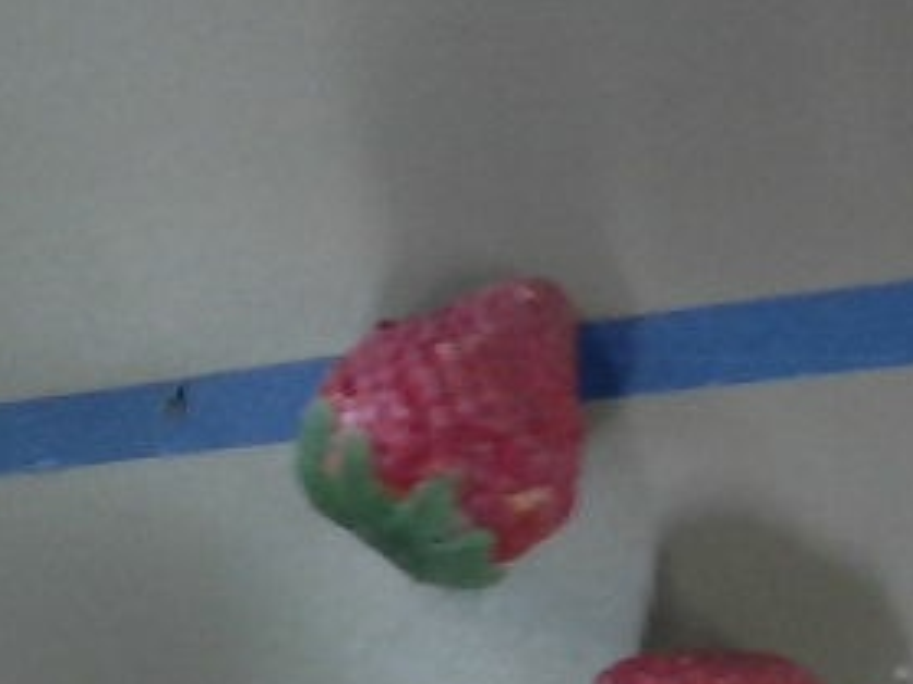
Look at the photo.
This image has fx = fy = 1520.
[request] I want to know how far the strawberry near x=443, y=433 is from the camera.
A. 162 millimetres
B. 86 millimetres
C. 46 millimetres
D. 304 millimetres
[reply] A. 162 millimetres
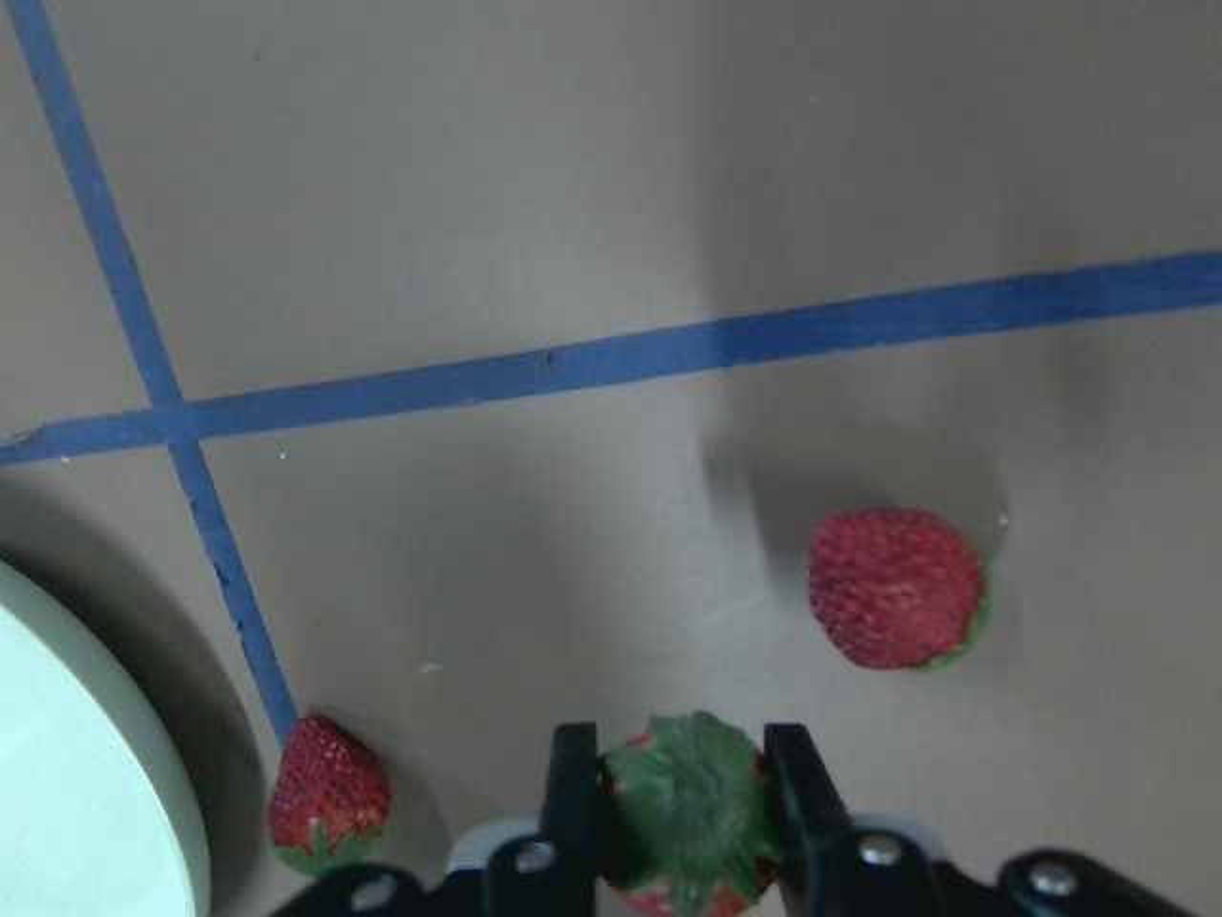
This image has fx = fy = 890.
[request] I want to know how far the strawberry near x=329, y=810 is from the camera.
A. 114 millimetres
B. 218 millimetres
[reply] B. 218 millimetres
